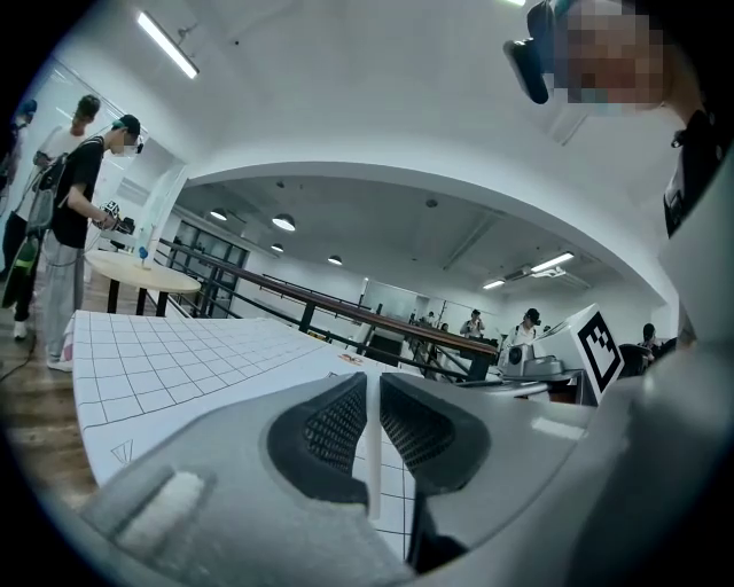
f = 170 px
The distance between the lens and the spot at pixel (516,188) is 1.0 meters.
Measured point to point, the spot at pixel (407,287) and the spot at pixel (315,194) are 3.7 meters apart.
From where the picture was taken, the spot at pixel (442,143) is about 1.2 meters away.
From the lens, the spot at pixel (407,287) is about 5.4 meters away.
Between the spot at pixel (290,162) and the spot at pixel (315,194), the object deeper in the scene is the spot at pixel (315,194).
